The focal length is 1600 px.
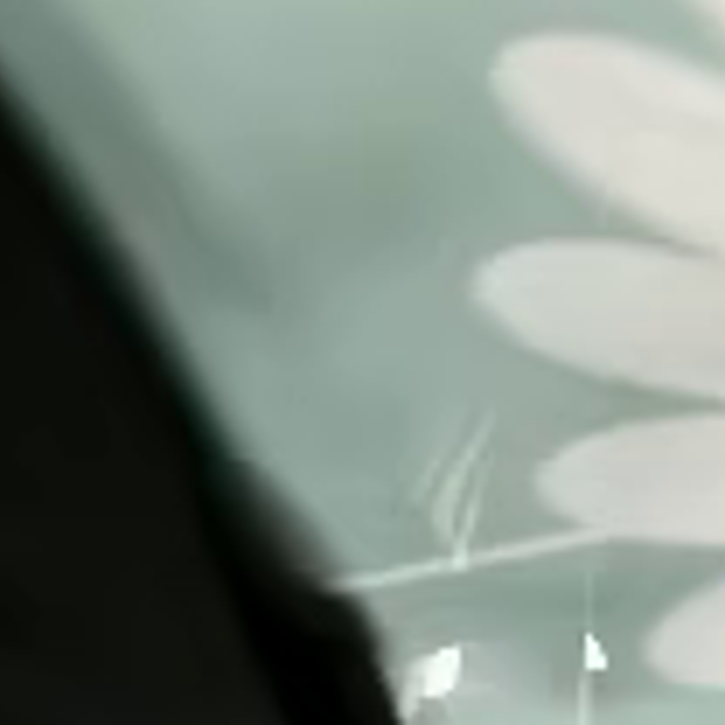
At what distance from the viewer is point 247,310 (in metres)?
0.184

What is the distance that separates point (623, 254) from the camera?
0.162 meters

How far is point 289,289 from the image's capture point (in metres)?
0.180

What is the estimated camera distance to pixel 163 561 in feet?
0.704

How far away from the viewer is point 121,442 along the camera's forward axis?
8.01 inches

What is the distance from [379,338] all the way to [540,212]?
0.081ft

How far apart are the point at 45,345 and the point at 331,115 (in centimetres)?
5.6

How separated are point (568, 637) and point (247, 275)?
0.194ft

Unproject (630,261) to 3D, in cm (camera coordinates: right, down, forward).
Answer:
(2.6, -1.0, 16.2)

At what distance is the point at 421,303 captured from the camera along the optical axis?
0.566ft

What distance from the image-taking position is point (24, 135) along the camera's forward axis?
181mm

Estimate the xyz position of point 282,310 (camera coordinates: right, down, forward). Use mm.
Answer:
(-9, -6, 182)

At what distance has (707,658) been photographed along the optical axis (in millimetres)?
187

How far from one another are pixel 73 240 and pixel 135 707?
0.082 metres

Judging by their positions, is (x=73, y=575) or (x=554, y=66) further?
(x=73, y=575)

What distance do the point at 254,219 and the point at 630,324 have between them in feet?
0.136

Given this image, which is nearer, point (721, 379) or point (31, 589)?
point (721, 379)

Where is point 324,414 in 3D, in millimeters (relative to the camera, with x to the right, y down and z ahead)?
(-5, 6, 188)

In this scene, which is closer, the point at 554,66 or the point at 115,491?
the point at 554,66

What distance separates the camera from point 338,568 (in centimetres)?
20.2

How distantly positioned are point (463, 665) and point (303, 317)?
54mm
